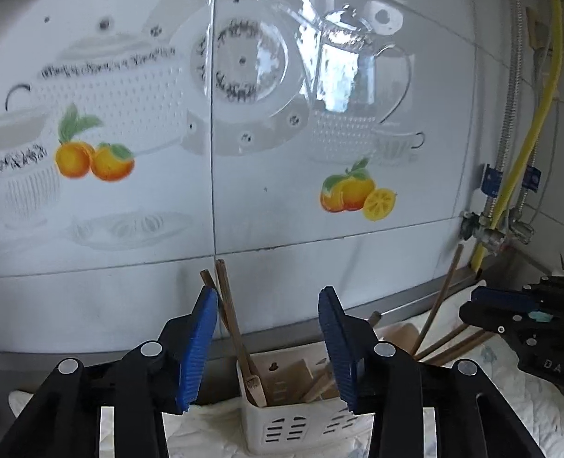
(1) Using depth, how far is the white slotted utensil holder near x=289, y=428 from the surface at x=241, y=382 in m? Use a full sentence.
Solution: Going straight from the white slotted utensil holder near x=289, y=428 to the surface at x=241, y=382 covers 0.073 metres.
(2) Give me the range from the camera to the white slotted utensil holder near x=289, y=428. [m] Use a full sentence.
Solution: Along the camera's viewing axis, the white slotted utensil holder near x=289, y=428 is 0.227 metres out.
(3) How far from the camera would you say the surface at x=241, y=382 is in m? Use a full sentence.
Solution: From the viewpoint of this photo, the surface at x=241, y=382 is 0.223 metres away.
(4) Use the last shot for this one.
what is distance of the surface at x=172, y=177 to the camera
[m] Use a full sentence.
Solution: From where the picture was taken, the surface at x=172, y=177 is about 0.208 metres away.
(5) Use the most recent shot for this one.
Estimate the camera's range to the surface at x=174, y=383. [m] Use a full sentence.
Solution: From the lens, the surface at x=174, y=383 is about 0.072 metres away.
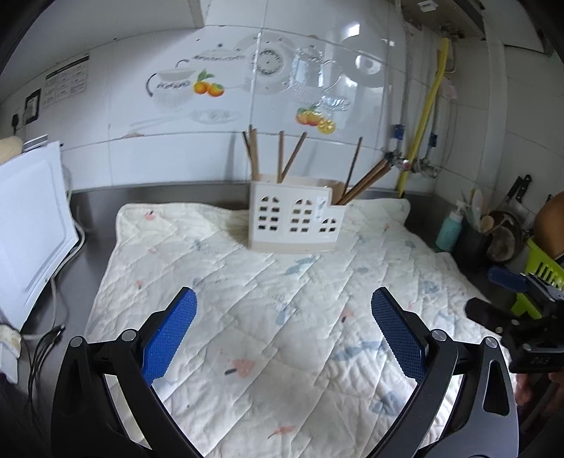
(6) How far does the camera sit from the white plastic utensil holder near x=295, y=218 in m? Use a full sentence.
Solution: Looking through the camera, the white plastic utensil holder near x=295, y=218 is about 0.412 metres away.
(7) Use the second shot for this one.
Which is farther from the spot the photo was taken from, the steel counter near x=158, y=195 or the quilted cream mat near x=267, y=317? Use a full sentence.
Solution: When the steel counter near x=158, y=195 and the quilted cream mat near x=267, y=317 are compared by camera distance, the farther is the steel counter.
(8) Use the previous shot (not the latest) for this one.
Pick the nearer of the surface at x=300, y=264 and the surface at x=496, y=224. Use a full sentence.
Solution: In the depth comparison of the surface at x=300, y=264 and the surface at x=496, y=224, the closer one is the surface at x=300, y=264.
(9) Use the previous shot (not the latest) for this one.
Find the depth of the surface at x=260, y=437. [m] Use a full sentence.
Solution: In camera coordinates, the surface at x=260, y=437 has a depth of 0.232 metres.
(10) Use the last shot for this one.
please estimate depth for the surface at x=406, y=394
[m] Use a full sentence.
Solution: The surface at x=406, y=394 appears at a camera distance of 0.176 metres.
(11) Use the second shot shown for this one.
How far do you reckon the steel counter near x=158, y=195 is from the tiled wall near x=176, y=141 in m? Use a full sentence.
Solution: The real-world distance between the steel counter near x=158, y=195 and the tiled wall near x=176, y=141 is approximately 0.124 metres.
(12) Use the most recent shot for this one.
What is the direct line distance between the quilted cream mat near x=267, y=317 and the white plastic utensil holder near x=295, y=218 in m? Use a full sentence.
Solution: The white plastic utensil holder near x=295, y=218 lies at a distance from the quilted cream mat near x=267, y=317 of about 0.195 metres.
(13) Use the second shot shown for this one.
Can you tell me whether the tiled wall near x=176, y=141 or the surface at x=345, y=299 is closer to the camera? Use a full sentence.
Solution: Between the tiled wall near x=176, y=141 and the surface at x=345, y=299, the one that comes first in depth is the surface at x=345, y=299.
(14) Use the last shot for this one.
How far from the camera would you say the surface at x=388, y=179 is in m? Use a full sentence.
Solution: In camera coordinates, the surface at x=388, y=179 has a depth of 0.575 metres.
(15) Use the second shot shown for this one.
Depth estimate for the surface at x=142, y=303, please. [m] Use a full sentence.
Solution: The surface at x=142, y=303 lies at roughly 0.263 metres from the camera.
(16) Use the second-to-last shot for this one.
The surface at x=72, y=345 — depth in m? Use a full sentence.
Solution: The distance between the lens and the surface at x=72, y=345 is 0.234 metres.
